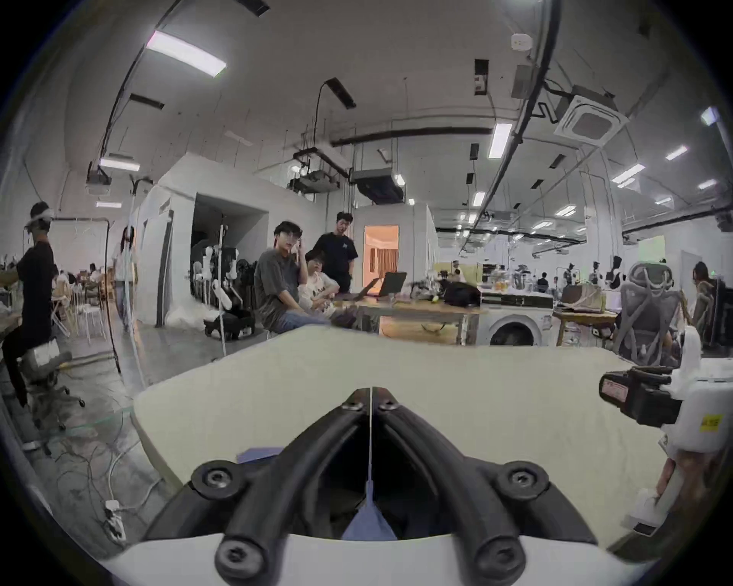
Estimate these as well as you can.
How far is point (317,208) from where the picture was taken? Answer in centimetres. 614.3 centimetres
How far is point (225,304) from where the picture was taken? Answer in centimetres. 247.5 centimetres
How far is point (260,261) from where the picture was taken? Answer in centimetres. 153.2 centimetres
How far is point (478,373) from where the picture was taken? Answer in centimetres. 75.0 centimetres
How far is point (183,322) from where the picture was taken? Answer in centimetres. 244.2 centimetres
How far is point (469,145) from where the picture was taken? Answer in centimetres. 537.4 centimetres
